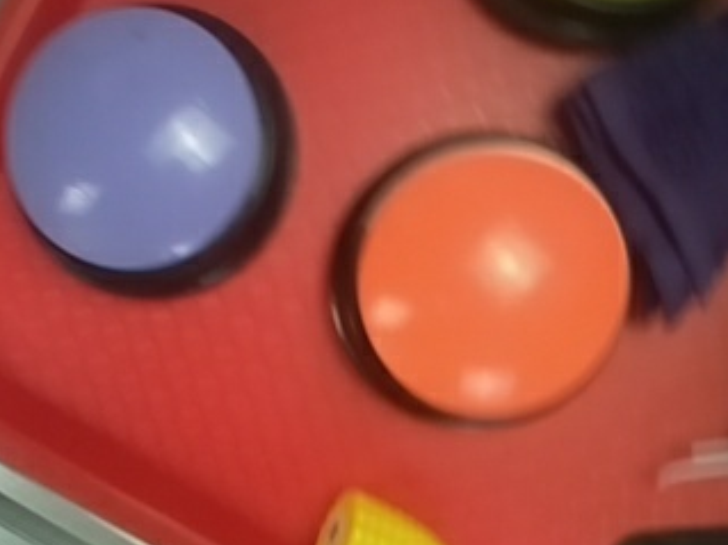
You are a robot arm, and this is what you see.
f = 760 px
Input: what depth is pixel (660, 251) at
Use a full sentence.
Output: Pixel (660, 251) sits 21.9 cm from the camera.
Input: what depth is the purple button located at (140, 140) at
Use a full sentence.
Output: The purple button located at (140, 140) sits 20.7 cm from the camera.
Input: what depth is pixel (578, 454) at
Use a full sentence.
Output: Pixel (578, 454) sits 23.2 cm from the camera.
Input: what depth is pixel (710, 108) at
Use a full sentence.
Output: Pixel (710, 108) sits 22.1 cm from the camera.
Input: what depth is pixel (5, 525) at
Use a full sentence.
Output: Pixel (5, 525) sits 23.1 cm from the camera.
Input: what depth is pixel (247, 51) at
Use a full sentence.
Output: Pixel (247, 51) sits 22.7 cm from the camera.
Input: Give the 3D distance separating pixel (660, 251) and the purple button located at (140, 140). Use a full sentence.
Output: As the crow flies, pixel (660, 251) to the purple button located at (140, 140) is 14.8 cm.
